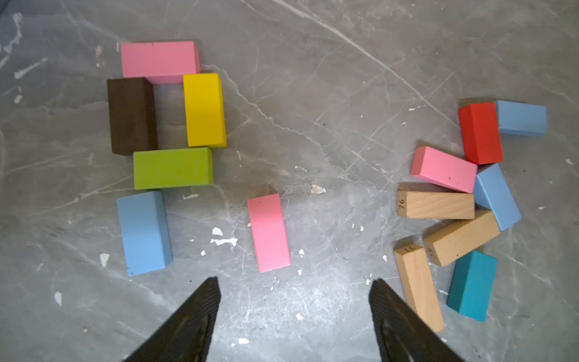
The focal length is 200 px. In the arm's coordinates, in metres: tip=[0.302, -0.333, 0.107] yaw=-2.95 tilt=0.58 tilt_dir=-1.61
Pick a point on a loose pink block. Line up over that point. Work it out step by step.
Loose pink block: at (269, 231)
Spot straight below the gripper: (277, 245)
Offset right in the picture: about -0.006 m
Offset up in the picture: about 0.011 m
Picture right, in the arm's axes = (cos(yaw), sin(yaw)) = (cos(-2.95), sin(-2.95)) = (-0.982, -0.190)
Picture up, in the arm's axes = (-sin(yaw), cos(yaw)) = (0.190, -0.982)
Move = offset right * picture right + offset up * picture up = -0.006 * (-0.982, -0.190) + 0.011 * (0.190, -0.982) = (0.008, -0.010) m
Target = tip + move = (0.302, -0.333) + (0.008, -0.010) = (0.310, -0.343) m
Distance to move = sqrt(0.008^2 + (-0.010)^2) = 0.013 m
Lined up already (within 0.02 m)? 0.013 < 0.02, so yes
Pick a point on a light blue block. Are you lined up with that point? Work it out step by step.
Light blue block: at (144, 231)
Spot straight below the gripper: (277, 245)
Offset right in the picture: about -0.108 m
Offset up in the picture: about 0.014 m
Picture right, in the arm's axes = (cos(yaw), sin(yaw)) = (cos(-2.95), sin(-2.95)) = (-0.982, -0.190)
Picture up, in the arm's axes = (-sin(yaw), cos(yaw)) = (0.190, -0.982)
Move = offset right * picture right + offset up * picture up = -0.108 * (-0.982, -0.190) + 0.014 * (0.190, -0.982) = (0.109, 0.007) m
Target = tip + move = (0.302, -0.333) + (0.109, 0.007) = (0.411, -0.326) m
Distance to move = sqrt(0.109^2 + 0.007^2) = 0.109 m
Lined up (within 0.02 m)? 0.109 >= 0.02, so no
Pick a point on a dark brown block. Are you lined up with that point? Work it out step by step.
Dark brown block: at (131, 115)
Spot straight below the gripper: (277, 245)
Offset right in the picture: about -0.122 m
Offset up in the picture: about 0.104 m
Picture right, in the arm's axes = (cos(yaw), sin(yaw)) = (cos(-2.95), sin(-2.95)) = (-0.982, -0.190)
Picture up, in the arm's axes = (-sin(yaw), cos(yaw)) = (0.190, -0.982)
Move = offset right * picture right + offset up * picture up = -0.122 * (-0.982, -0.190) + 0.104 * (0.190, -0.982) = (0.140, -0.079) m
Target = tip + move = (0.302, -0.333) + (0.140, -0.079) = (0.442, -0.412) m
Distance to move = sqrt(0.140^2 + (-0.079)^2) = 0.161 m
Lined up (within 0.02 m)? 0.161 >= 0.02, so no
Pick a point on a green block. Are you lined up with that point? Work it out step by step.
Green block: at (172, 167)
Spot straight below the gripper: (277, 245)
Offset right in the picture: about -0.089 m
Offset up in the picture: about 0.063 m
Picture right, in the arm's axes = (cos(yaw), sin(yaw)) = (cos(-2.95), sin(-2.95)) = (-0.982, -0.190)
Picture up, in the arm's axes = (-sin(yaw), cos(yaw)) = (0.190, -0.982)
Move = offset right * picture right + offset up * picture up = -0.089 * (-0.982, -0.190) + 0.063 * (0.190, -0.982) = (0.099, -0.045) m
Target = tip + move = (0.302, -0.333) + (0.099, -0.045) = (0.401, -0.378) m
Distance to move = sqrt(0.099^2 + (-0.045)^2) = 0.109 m
Lined up (within 0.02 m)? 0.109 >= 0.02, so no
